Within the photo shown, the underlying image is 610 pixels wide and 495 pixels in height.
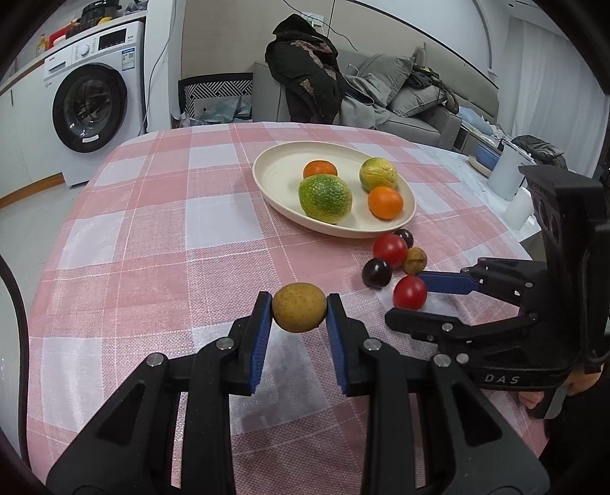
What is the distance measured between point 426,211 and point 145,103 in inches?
48.72

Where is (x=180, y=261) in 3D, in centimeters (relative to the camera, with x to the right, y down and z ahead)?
(-9.9, 1.9, 17.7)

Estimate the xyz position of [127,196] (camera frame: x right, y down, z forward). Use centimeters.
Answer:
(-20.8, -5.1, 22.6)

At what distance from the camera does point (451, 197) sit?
343 mm

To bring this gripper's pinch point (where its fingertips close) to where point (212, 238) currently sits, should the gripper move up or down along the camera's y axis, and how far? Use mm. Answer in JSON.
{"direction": "up", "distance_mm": 34}

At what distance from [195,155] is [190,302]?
9.55 inches

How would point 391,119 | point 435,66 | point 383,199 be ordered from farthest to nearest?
point 435,66 > point 391,119 > point 383,199

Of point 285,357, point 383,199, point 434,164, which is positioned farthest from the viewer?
point 434,164

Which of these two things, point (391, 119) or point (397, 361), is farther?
point (391, 119)

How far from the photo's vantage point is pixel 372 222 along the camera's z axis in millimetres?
245

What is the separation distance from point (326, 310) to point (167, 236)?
16.3 centimetres

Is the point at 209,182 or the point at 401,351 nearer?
the point at 401,351

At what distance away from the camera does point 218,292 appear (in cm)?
16.4

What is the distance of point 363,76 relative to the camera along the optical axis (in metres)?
1.145

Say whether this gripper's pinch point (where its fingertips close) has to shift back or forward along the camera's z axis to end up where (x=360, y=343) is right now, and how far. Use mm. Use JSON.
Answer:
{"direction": "back", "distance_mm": 50}

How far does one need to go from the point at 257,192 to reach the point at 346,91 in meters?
1.041

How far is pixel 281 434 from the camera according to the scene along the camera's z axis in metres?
0.100

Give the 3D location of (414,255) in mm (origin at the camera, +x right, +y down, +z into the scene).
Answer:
(104, 15, 191)

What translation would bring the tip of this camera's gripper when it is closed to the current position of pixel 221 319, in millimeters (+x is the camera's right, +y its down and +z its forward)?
(-53, 21, 19)

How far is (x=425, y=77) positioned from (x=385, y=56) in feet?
1.018

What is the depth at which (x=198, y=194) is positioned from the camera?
0.799ft

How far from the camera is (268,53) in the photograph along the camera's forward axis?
2.773 feet

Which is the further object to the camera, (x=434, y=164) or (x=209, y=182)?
(x=434, y=164)

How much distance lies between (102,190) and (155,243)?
15.5cm

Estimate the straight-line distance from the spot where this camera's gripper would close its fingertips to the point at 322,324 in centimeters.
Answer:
4.2

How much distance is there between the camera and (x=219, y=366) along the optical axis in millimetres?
66

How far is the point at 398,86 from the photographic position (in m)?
1.171
